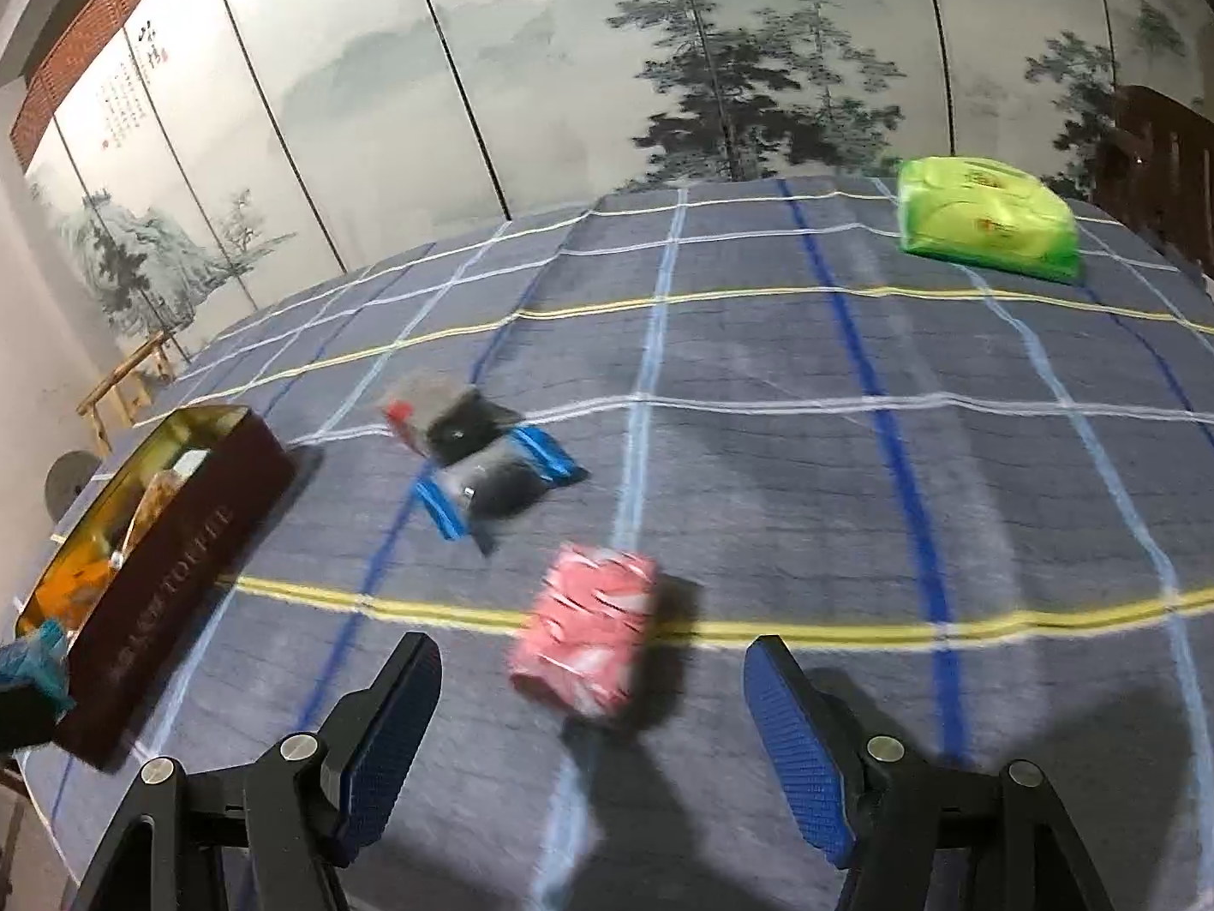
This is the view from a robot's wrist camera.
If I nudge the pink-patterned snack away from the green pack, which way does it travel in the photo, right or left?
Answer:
left
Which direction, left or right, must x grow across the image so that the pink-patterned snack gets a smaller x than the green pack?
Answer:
right
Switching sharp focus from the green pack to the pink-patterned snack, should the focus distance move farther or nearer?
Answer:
nearer
